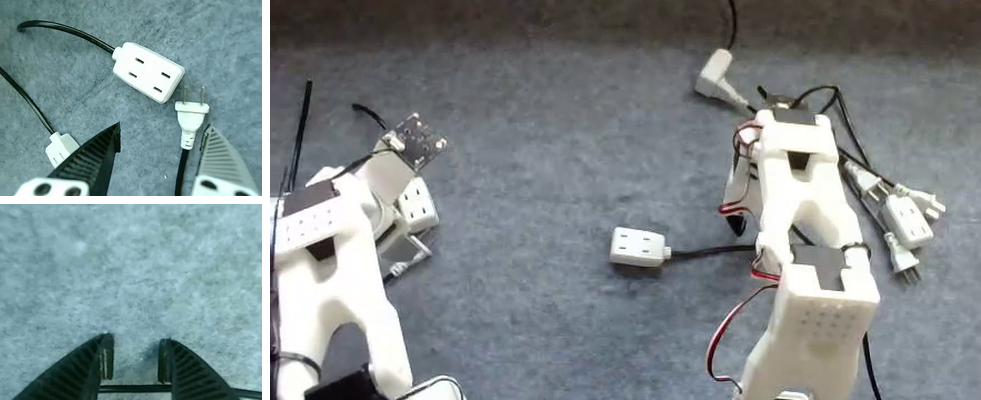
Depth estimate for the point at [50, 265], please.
Somewhere near 98 millimetres.

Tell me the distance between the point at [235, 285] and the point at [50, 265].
~65 millimetres

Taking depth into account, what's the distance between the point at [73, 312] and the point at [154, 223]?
I get 45 millimetres.

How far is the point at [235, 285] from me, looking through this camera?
About 104 millimetres from the camera.

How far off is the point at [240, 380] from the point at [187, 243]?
The distance is about 74 millimetres.

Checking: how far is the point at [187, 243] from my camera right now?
Approximately 95 millimetres.

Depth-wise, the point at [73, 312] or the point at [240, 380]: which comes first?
That would be the point at [73, 312].

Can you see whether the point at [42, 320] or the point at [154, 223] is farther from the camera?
The point at [42, 320] sits farther back.

